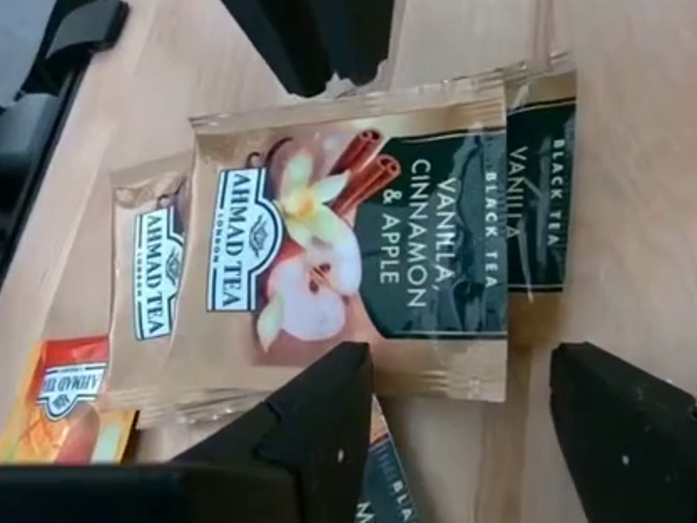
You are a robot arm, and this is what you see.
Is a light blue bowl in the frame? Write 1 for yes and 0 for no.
0
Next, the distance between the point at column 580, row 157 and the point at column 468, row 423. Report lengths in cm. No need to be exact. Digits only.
6
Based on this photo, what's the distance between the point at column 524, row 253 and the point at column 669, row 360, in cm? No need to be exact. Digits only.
3
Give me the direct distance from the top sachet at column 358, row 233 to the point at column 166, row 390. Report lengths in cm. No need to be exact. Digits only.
6
